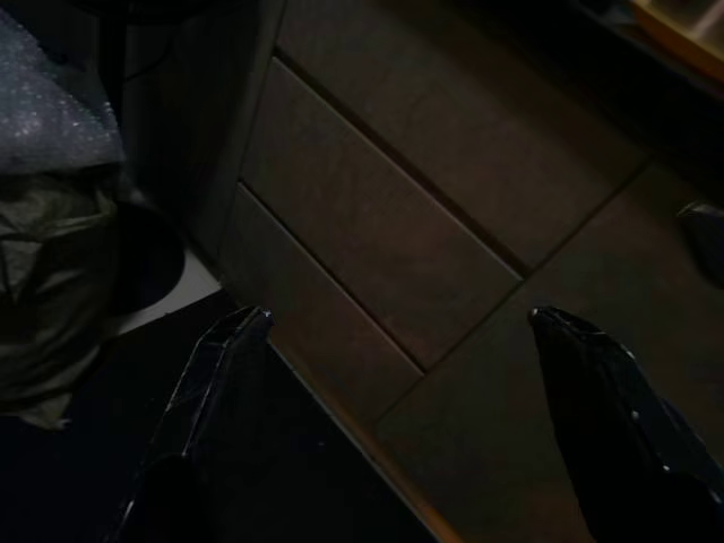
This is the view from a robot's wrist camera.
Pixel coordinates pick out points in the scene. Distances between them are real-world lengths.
Prompt: From point <52, 295>, how far is point <445, 243>?
Response: Roughly 545 mm.

Prompt: How far into the scene is point <406, 89>, counting from the camera?
Response: Roughly 535 mm.

Prompt: Need depth of point <76, 146> from the camera.
Response: Roughly 623 mm.

Prompt: Do you think point <52, 295> or point <144, 195> is closer to the camera?
Response: Point <52, 295>.

Prompt: What's the range from the camera to point <329, 66>?
Response: Roughly 588 mm.

Prompt: What's the depth of point <445, 243> in this frame?
Response: Roughly 579 mm.

Prompt: So how far away from us is point <39, 157> in this picture?
Response: Roughly 591 mm.

Prompt: What is the direct line distance between point <329, 66> and point <76, 146>?
Response: Roughly 362 mm.

